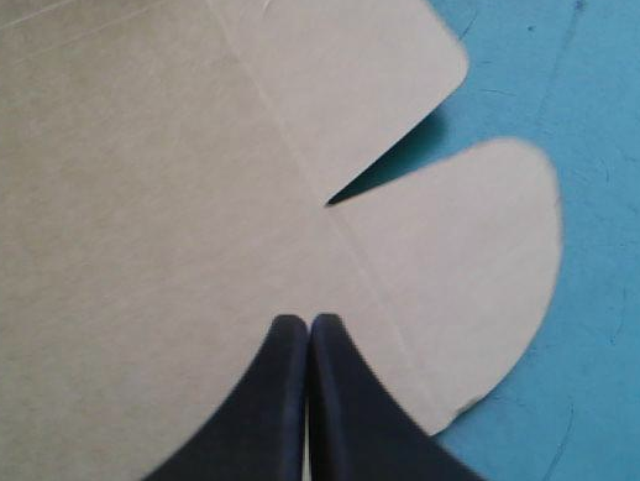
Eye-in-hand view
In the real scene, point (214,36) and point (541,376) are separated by 8in, point to point.
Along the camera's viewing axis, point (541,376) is 10in out.
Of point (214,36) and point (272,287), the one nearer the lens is point (272,287).
